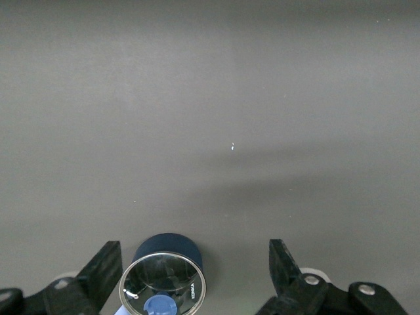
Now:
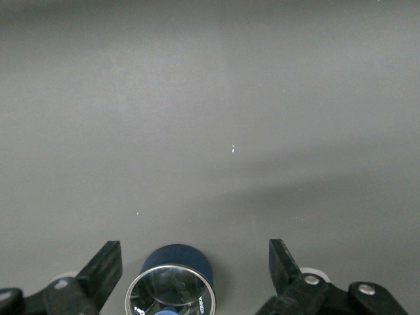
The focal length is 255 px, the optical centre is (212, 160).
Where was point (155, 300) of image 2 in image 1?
[146, 285]
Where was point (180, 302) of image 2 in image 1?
[172, 287]
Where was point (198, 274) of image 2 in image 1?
[191, 262]
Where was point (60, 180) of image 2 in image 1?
[58, 163]
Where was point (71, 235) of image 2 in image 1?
[65, 218]
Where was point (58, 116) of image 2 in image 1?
[61, 99]
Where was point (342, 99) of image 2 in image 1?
[336, 108]
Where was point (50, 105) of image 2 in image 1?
[55, 88]
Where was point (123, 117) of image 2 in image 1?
[129, 106]
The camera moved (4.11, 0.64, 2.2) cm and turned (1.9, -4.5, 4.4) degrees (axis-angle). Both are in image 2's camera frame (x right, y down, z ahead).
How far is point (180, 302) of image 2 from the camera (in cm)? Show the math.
In image 1: (172, 287)
Lens distortion: small
Corrected for the turn = (172, 287) rotated by (-1.9, 4.5, -4.4) degrees = (202, 299)
Parallax in x = 202 - 180 = 22 px
Pixels from centre = 202 - 212 = -10 px
Depth = (focal length * move right - pixels from centre * move ahead) / parallax = (255 * 4.11 - (-10) * 2.2) / 22 = (1048.05 - (-22)) / 22 = 1070.05 / 22 = 48.6 cm
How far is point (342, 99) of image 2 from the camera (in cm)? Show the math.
In image 1: (336, 108)
Lens distortion: small
Corrected for the turn = (336, 108) rotated by (-1.9, 4.5, -4.4) degrees = (357, 104)
Parallax in x = 357 - 342 = 15 px
Pixels from centre = 357 - 212 = 145 px
Depth = (focal length * move right - pixels from centre * move ahead) / parallax = (255 * 4.11 - 145 * 2.2) / 15 = (1048.05 - 319) / 15 = 729.05 / 15 = 48.6 cm
